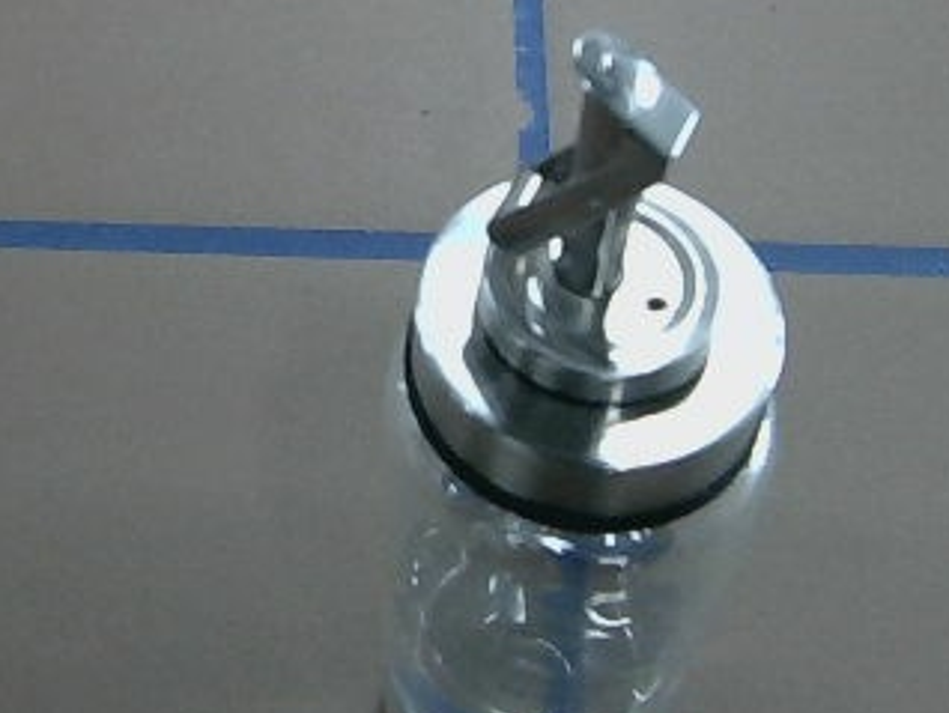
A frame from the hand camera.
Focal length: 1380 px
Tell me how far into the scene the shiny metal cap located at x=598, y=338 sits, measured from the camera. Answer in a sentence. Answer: The distance between the lens and the shiny metal cap located at x=598, y=338 is 7.1 inches.
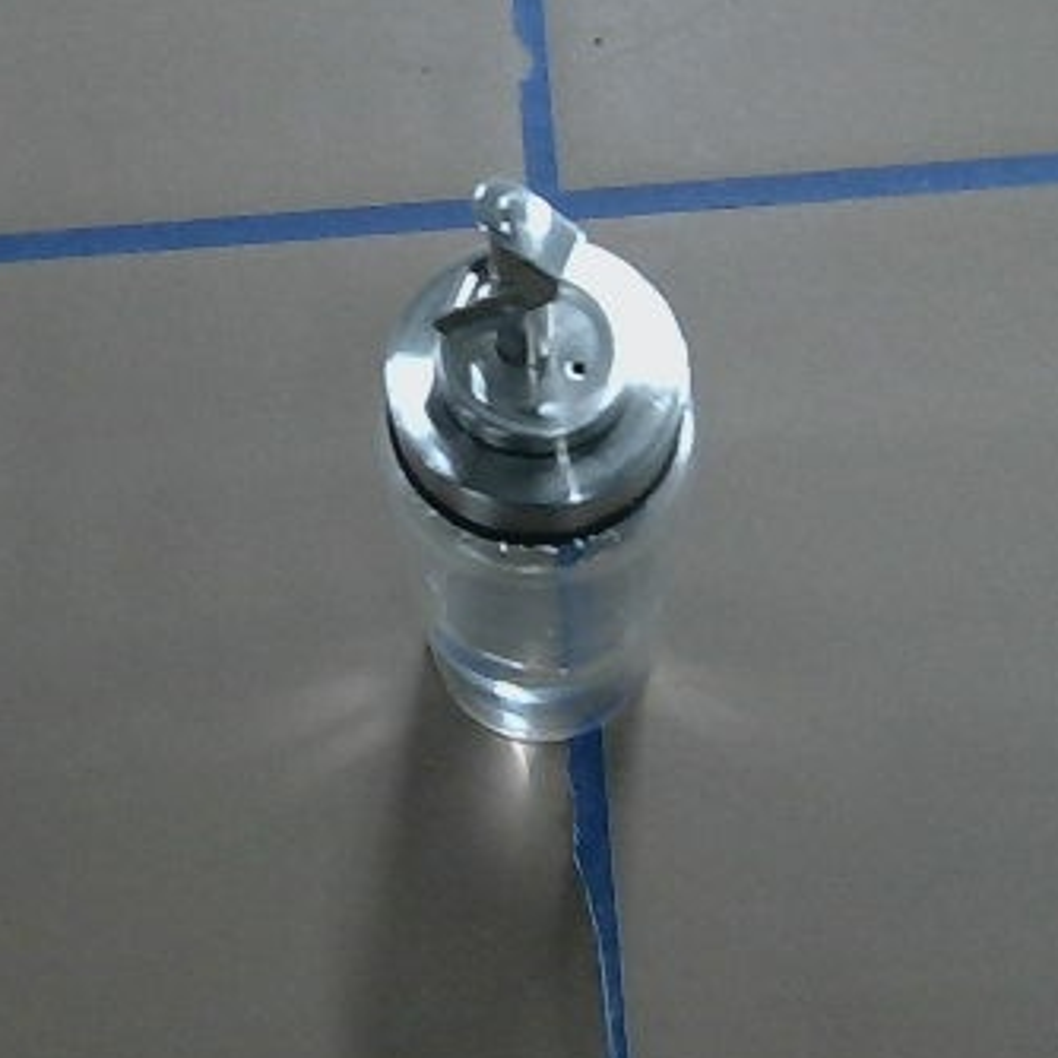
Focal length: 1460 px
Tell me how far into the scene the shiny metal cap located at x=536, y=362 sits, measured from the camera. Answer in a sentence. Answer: The distance between the lens and the shiny metal cap located at x=536, y=362 is 9.4 inches.
